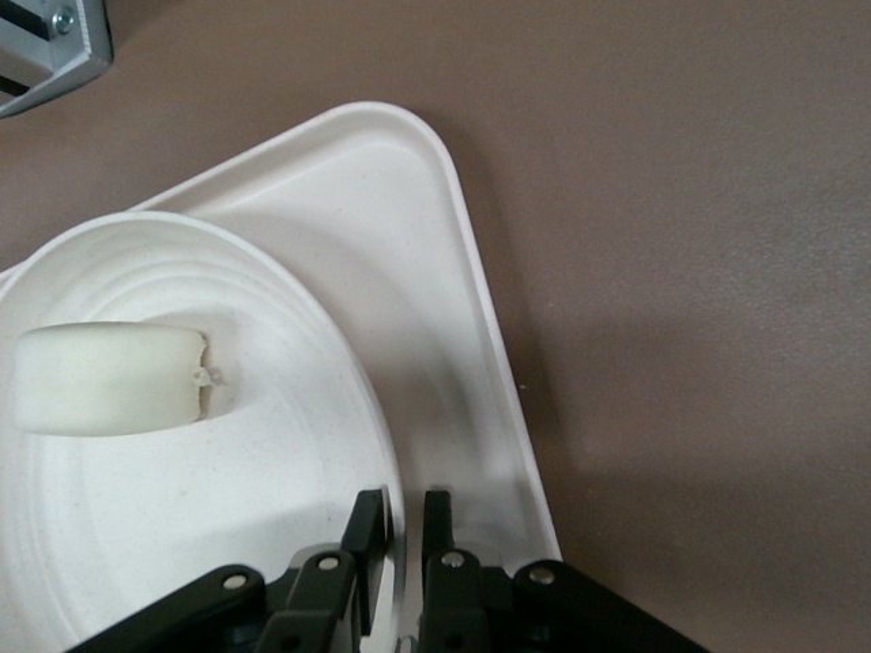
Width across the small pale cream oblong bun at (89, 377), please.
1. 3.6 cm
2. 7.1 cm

1. 3.6 cm

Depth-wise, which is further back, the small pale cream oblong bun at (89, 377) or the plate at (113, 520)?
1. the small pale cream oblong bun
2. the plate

2. the plate

